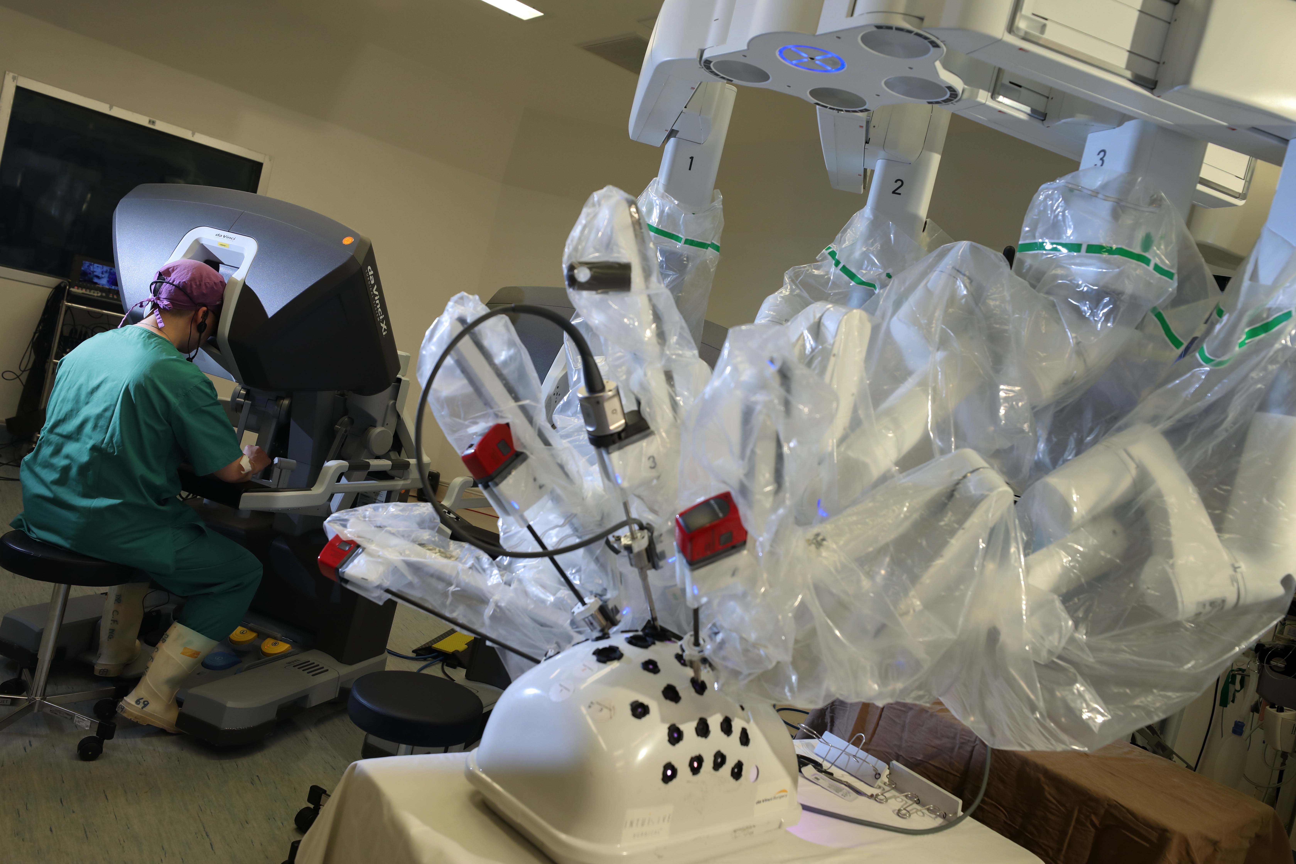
> Give me the range from the camera to the black stool @ 415,710. [metres] Digits only.
2.35
